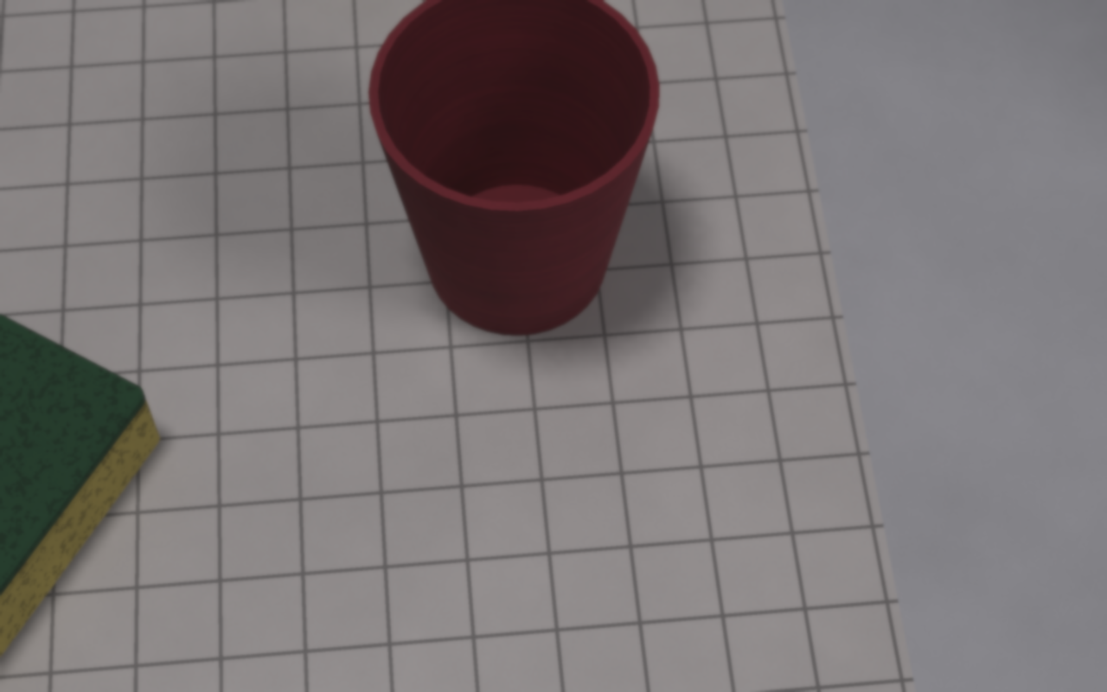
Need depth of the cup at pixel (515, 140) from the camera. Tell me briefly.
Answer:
Somewhere near 67.5 cm.
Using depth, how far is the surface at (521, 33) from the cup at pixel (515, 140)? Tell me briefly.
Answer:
That's roughly 5.0 cm.
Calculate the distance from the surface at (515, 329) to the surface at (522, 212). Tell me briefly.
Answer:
Approximately 9.0 cm.
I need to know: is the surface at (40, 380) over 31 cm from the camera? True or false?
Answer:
True.
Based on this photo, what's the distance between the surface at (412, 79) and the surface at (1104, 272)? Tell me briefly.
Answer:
The distance is about 24.9 cm.
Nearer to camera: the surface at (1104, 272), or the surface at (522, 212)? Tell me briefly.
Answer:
The surface at (522, 212) is nearer.
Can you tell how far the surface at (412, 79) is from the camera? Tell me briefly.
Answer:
Depth: 62.6 cm.
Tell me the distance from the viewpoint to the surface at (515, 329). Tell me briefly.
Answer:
Depth: 66.1 cm.
